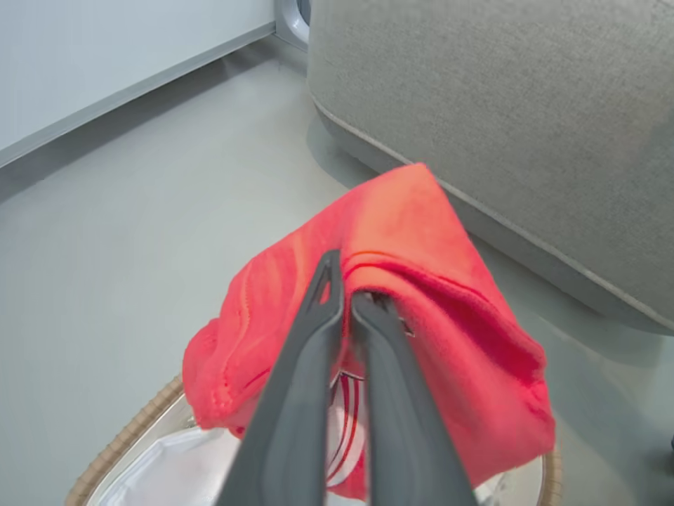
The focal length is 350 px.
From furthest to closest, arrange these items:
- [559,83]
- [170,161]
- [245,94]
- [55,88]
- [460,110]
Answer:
[245,94] > [170,161] > [55,88] > [460,110] > [559,83]

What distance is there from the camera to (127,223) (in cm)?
45.2

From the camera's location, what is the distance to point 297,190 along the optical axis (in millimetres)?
505

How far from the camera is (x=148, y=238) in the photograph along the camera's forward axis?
0.44m

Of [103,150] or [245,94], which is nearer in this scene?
[103,150]

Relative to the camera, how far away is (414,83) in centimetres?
32.2

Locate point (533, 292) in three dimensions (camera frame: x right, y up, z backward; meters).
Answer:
(0.266, -0.053, -0.460)

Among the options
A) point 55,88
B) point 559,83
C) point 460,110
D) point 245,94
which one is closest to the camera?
point 559,83

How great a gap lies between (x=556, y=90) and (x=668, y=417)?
0.42 metres

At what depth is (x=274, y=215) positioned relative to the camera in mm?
478

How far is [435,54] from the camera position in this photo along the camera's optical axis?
0.957 ft

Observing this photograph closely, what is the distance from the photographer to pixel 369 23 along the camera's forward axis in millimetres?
313

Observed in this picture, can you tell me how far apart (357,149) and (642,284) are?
33.6 centimetres

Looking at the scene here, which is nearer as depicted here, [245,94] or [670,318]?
[670,318]

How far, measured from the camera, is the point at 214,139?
541mm

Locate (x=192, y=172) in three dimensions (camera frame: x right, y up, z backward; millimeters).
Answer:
(-213, 120, -504)

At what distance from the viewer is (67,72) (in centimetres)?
40.0

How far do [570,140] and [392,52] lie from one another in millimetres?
175

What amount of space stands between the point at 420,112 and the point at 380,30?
0.09 meters

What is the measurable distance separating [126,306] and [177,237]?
0.10 metres

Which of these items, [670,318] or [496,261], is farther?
[496,261]

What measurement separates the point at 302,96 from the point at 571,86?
46.6 centimetres

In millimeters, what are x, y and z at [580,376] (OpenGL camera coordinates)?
(296, -150, -410)
